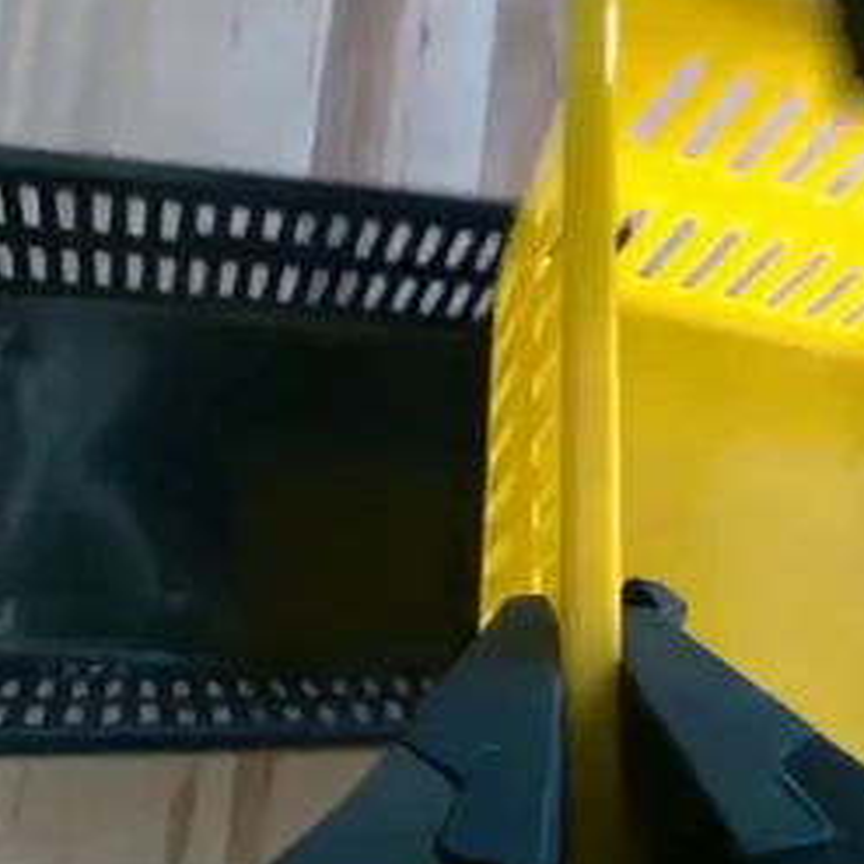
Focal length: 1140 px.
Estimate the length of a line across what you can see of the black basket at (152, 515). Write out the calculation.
True span ≈ 11.2 cm
Opposite edges: (132, 748), (182, 169)
Span in the image = √((182 − 132)² + (748 − 169)²) = 581 px
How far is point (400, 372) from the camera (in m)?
0.289
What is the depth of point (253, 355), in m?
0.278
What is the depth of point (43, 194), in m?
0.226
